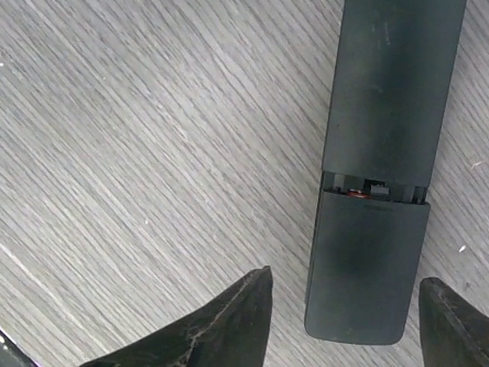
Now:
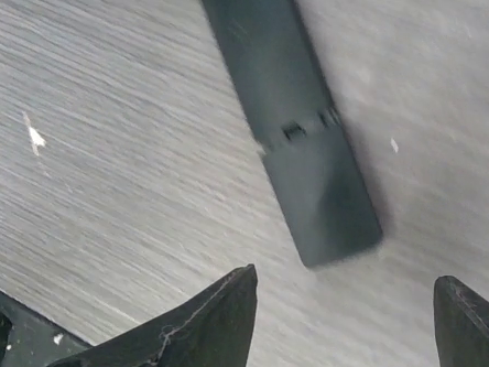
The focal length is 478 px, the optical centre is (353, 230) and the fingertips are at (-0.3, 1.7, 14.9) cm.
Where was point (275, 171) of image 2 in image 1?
[330, 213]
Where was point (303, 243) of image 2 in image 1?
[315, 300]
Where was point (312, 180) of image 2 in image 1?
[361, 237]
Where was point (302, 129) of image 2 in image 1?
[386, 186]
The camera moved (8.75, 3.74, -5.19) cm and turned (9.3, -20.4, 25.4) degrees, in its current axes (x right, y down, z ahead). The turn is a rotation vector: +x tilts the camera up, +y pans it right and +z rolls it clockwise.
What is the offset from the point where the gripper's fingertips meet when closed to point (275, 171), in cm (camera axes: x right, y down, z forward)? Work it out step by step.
Same point in image 1: (330, 213)
Lens distortion: small
Corrected for the turn = (330, 213) rotated by (-9.3, 20.4, -25.4) degrees = (512, 263)
Shift in x = 512 - 275 = 237 px
Pixels from centre = 512 - 353 = 159 px
Depth = (focal length * move right - pixels from centre * move ahead) / shift = (478 * 8.75 - 159 * (-5.19)) / 237 = (4182.5 - (-825.21)) / 237 = 5007.71 / 237 = 21.1 cm
Right of the camera = (x - centre x) * depth / focal length = (275 - 353) * 21.1 / 478 = -3.4 cm
Down from the camera = (y - centre y) * depth / focal length = (171 - 230) * 21.1 / 478 = -2.6 cm
From the fingertips = (right, down, depth) - fingertips = (-3.4, -2.6, 21.1) - (-0.3, 1.7, 14.9) = (-3.1, -4.3, 6.2) cm
Between the fingers? no
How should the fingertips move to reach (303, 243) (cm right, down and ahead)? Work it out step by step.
Same point in image 1: (315, 300)
Lens distortion: small
Corrected for the turn = (315, 300) rotated by (-9.3, 20.4, -25.4) degrees = (541, 357)
Shift in x = 541 - 303 = 238 px
Pixels from centre = 541 - 353 = 188 px
Depth = (focal length * move right - pixels from centre * move ahead) / shift = (478 * 8.75 - 188 * (-5.19)) / 238 = (4182.5 - (-975.72)) / 238 = 5158.22 / 238 = 21.7 cm
Right of the camera = (x - centre x) * depth / focal length = (303 - 353) * 21.7 / 478 = -2.3 cm
Down from the camera = (y - centre y) * depth / focal length = (243 - 230) * 21.7 / 478 = 0.6 cm
From the fingertips = (right, down, depth) - fingertips = (-2.3, 0.6, 21.7) - (-0.3, 1.7, 14.9) = (-2.0, -1.1, 6.8) cm
Between the fingers? no
